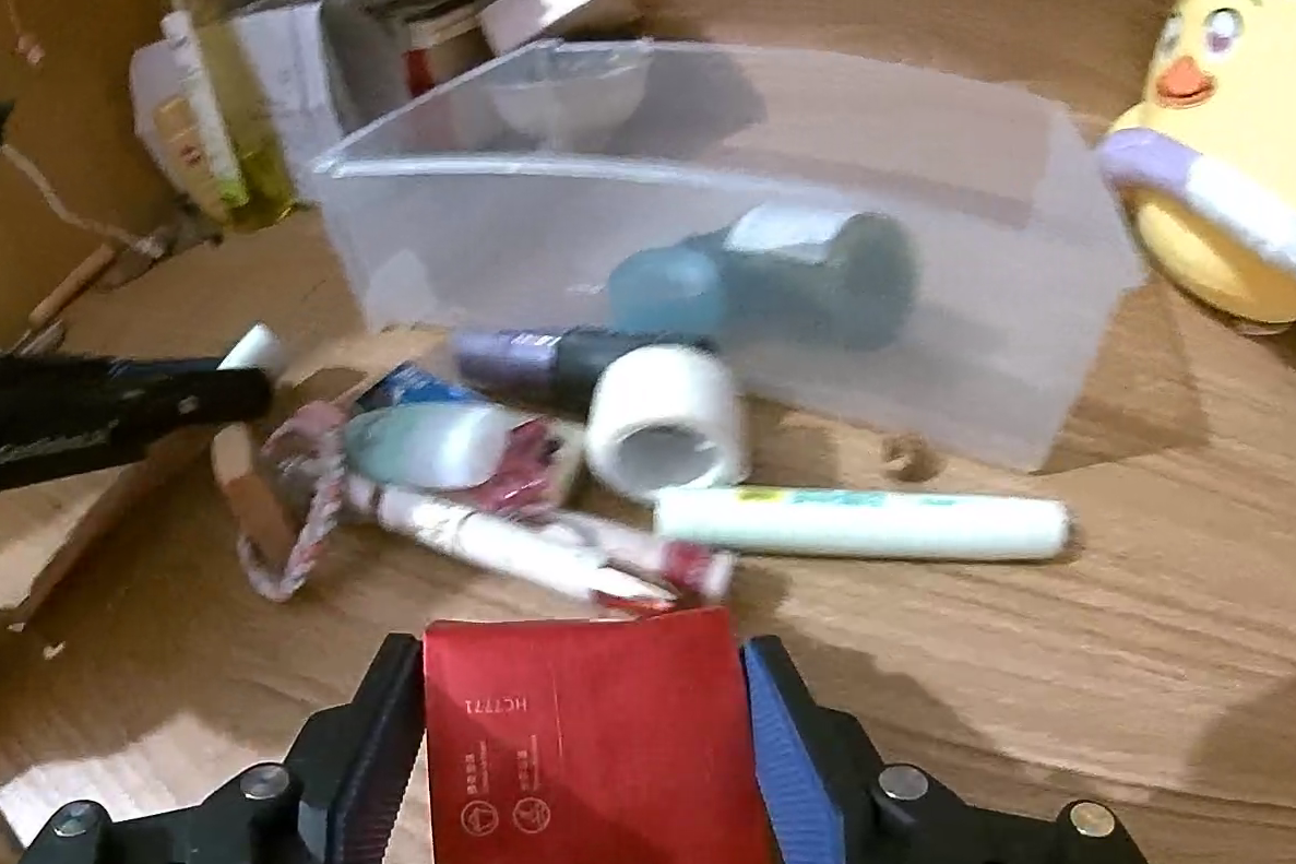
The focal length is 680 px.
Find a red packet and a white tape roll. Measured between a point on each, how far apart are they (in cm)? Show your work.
Red packet: pixel (598, 817), depth ≈ 9.7 cm
White tape roll: pixel (665, 413), depth ≈ 15.7 cm
Difference across the image ≈ 7.1 cm
Depth difference = 15.7 - 9.7 = 6.0 cm
Distance = √(difference across the image² + depth difference²) = √(7.1² + 6.0²) = 9.3 cm
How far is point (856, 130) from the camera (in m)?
0.253
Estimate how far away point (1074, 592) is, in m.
0.141
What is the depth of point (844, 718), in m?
0.090
